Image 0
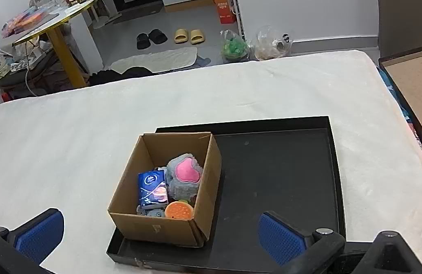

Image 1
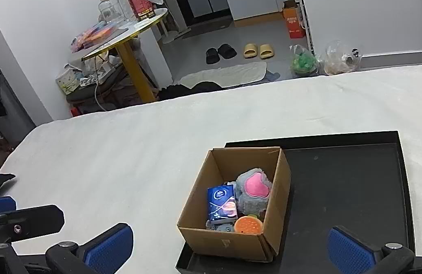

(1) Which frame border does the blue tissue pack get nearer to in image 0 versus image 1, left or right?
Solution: Left
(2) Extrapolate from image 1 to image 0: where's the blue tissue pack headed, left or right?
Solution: Left
